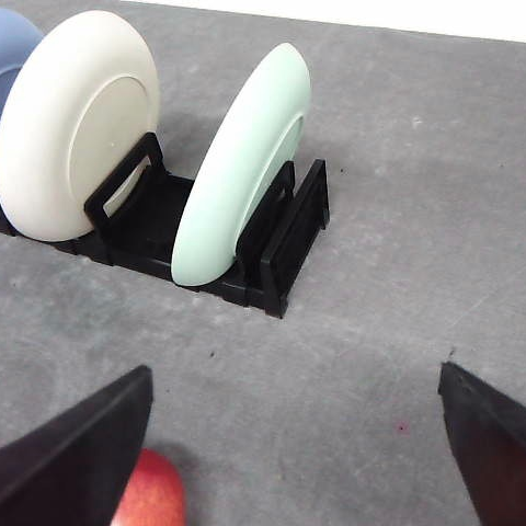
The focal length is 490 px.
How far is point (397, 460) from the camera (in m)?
0.34
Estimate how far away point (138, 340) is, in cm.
42.4
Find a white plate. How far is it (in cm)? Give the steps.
Pixel: (83, 99)
Edges: (11, 220), (132, 29)
Span in the image = √((132 - 11)² + (220 - 29)²) = 226 px
Actual span ≈ 18.2 cm
Distance from the camera = focal length · actual span / span in the image = 490 · 18.2 / 226 = 39.5 cm
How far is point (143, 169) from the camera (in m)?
0.49
